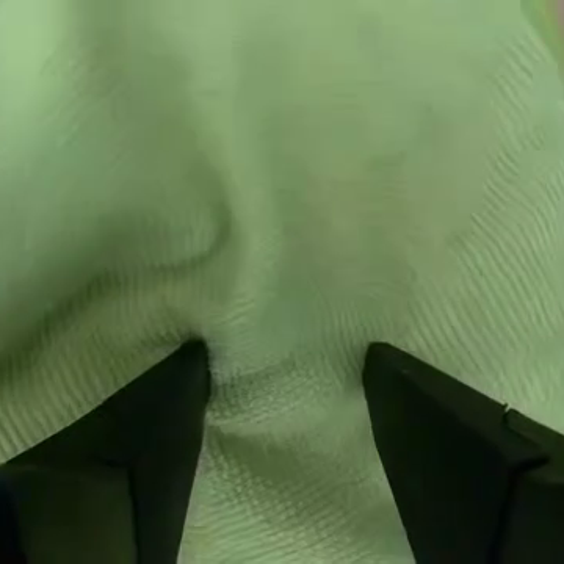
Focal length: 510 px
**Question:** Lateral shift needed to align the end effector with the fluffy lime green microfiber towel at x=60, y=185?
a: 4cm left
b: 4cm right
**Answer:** a

